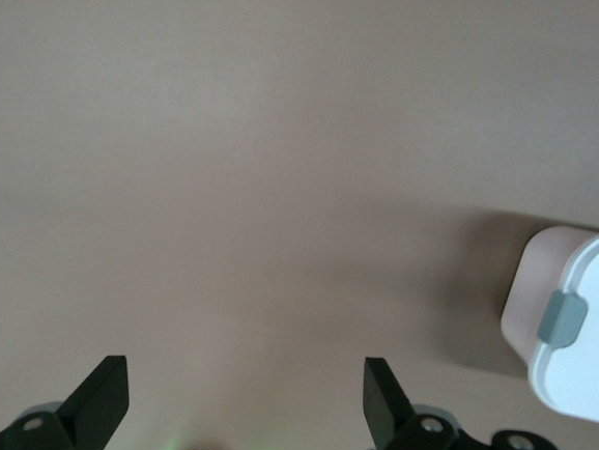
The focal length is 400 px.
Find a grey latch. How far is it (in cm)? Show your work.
Pixel: (565, 313)
Endpoints: (552, 347), (573, 293)
Apparent span = sqrt((573 - 552)^2 + (347 - 293)^2) = 58 px
Real span ≈ 6.8 cm
Distance from the camera = focal length * real span / apparent span = 400 * 6.8 / 58 = 46.9 cm
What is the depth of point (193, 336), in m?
0.67
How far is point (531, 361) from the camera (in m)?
0.49
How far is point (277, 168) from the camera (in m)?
0.60
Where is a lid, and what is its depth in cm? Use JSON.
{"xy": [565, 360], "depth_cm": 47.0}
